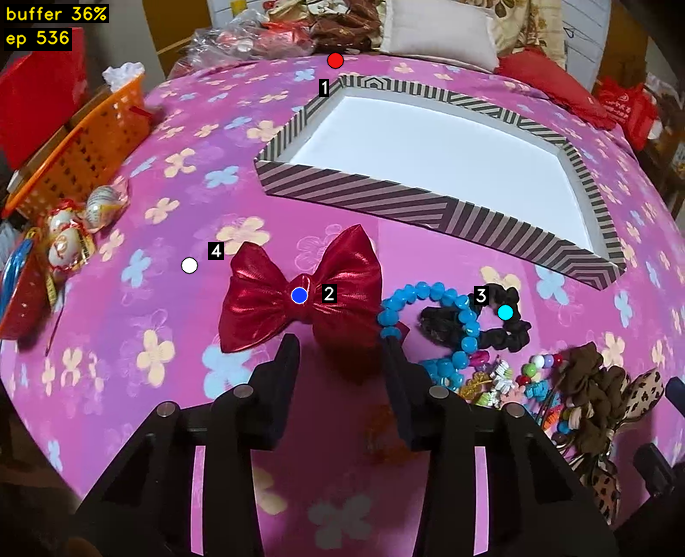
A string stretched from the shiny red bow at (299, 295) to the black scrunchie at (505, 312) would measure one hundred twenty-nine millimetres.
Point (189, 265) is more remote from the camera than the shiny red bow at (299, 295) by forty millimetres.
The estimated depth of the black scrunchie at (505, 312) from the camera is one hundred forty-four millimetres.
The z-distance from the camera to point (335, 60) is four hundred forty-one millimetres.
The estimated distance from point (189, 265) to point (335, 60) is five hundred fifty-six millimetres.
